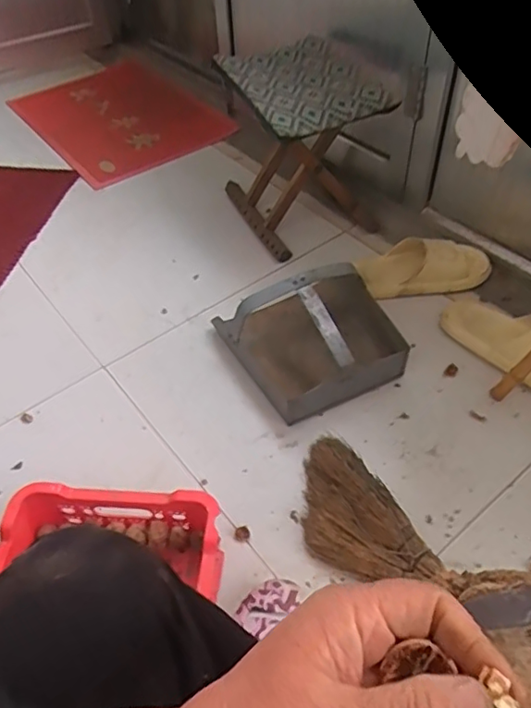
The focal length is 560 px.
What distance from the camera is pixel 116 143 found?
5.087 ft

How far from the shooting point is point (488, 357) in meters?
0.962

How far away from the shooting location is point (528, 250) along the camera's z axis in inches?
42.61

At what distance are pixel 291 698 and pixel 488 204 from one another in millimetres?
1086

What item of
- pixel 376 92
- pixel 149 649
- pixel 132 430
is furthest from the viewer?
pixel 376 92

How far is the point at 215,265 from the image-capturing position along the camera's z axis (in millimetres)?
1194

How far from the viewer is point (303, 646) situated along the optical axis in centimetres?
21.1

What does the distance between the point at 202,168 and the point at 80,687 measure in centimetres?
135.0

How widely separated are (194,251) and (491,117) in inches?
27.18

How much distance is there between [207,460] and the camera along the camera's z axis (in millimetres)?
872

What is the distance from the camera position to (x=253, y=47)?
1415 millimetres

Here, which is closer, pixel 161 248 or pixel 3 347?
pixel 3 347

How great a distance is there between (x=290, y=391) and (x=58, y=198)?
82.1 centimetres

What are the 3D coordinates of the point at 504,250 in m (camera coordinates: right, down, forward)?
(0.473, -0.206, 1.111)

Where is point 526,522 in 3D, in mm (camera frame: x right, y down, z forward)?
(365, 236, 784)

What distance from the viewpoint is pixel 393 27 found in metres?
1.054

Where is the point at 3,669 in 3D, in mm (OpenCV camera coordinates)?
(-119, 143, 254)

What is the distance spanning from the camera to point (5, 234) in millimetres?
1241

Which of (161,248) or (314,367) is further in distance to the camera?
(161,248)

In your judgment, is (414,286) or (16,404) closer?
(16,404)

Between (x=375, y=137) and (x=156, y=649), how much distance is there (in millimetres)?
1157

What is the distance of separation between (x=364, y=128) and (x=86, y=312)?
0.714 m

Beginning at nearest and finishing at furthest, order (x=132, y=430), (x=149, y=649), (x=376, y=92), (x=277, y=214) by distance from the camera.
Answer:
(x=149, y=649), (x=132, y=430), (x=376, y=92), (x=277, y=214)
